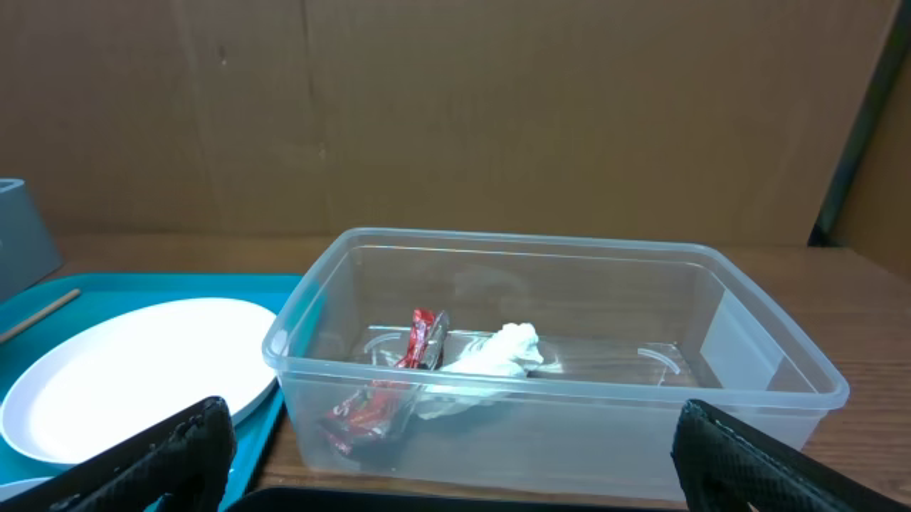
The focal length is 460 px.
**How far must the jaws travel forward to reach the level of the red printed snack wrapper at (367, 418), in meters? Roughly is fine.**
About 0.13 meters, forward only.

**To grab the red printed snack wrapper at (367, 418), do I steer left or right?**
Going by the photo, left.

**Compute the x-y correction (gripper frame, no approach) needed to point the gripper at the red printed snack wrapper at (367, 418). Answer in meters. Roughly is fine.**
You'd move 0.05 meters left and 0.13 meters down.

